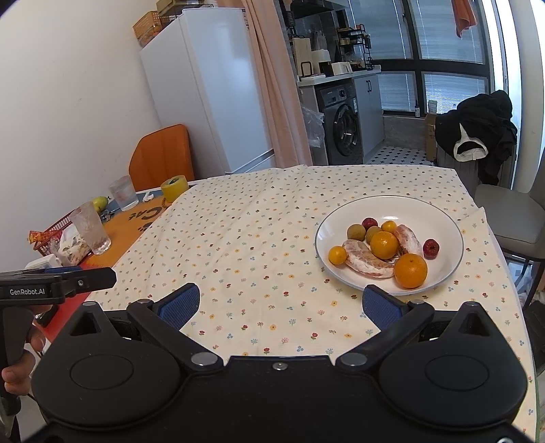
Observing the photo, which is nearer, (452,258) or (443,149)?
(452,258)

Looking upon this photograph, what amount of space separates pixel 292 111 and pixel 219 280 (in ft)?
3.95

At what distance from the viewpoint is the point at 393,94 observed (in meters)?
2.37

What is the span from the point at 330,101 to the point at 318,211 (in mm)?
1518

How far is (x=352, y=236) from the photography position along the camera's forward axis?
365 mm

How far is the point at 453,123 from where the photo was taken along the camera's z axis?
91.9 cm

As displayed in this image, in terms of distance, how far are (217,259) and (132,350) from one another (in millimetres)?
374

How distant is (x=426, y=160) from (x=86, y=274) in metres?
2.66

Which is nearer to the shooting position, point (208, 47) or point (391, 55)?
point (208, 47)

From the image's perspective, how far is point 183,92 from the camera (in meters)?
1.06

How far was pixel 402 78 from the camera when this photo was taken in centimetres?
220.1

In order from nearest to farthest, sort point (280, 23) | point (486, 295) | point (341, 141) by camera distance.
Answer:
point (486, 295), point (280, 23), point (341, 141)

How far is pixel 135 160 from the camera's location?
126.1 cm

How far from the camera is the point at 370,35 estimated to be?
2.10 m

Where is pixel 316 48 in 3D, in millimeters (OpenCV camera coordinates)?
(366, -1822, 2135)

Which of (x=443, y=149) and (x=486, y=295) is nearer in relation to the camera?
(x=486, y=295)

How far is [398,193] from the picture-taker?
18.28 inches

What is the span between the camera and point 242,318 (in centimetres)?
30.5

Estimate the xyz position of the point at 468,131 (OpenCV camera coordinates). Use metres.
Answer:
(0.862, -0.431, 0.869)

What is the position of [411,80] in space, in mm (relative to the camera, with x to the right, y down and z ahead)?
(1406, -1562, 2150)

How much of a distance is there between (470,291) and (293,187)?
0.43 m

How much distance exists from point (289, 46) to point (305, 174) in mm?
1257

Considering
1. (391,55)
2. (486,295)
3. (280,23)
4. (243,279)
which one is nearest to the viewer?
(486,295)
